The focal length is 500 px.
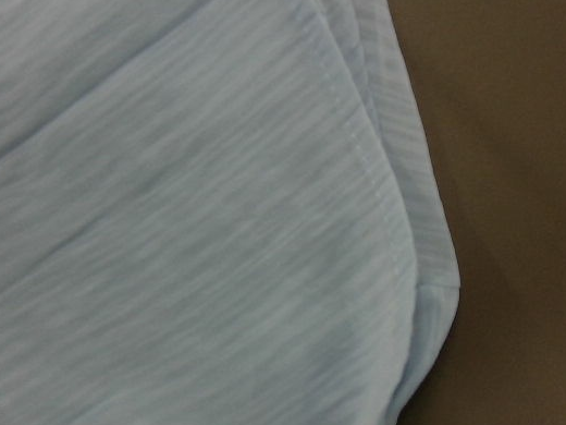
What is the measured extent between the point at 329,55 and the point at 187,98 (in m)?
0.044

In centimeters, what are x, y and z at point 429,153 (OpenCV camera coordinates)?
(4.3, -1.7, 14.6)

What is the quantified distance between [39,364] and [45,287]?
0.023 m

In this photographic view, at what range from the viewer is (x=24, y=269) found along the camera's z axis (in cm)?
15.4

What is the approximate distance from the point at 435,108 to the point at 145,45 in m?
0.088

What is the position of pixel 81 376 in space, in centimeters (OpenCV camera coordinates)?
(-6.0, 4.9, 15.2)

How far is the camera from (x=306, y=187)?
14.7cm

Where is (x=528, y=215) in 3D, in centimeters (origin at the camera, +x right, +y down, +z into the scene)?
(7.2, 0.1, 14.5)

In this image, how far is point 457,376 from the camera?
147mm

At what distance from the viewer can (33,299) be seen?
15.4 centimetres

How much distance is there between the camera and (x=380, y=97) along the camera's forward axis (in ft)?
0.480

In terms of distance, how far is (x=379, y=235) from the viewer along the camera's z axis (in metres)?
0.146

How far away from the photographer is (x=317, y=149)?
0.483ft

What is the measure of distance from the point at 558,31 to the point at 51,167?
0.155 meters

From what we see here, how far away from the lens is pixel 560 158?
0.144 metres

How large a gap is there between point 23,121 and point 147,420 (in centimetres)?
9.6

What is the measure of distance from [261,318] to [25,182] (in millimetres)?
81

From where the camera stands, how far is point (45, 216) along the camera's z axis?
153 mm
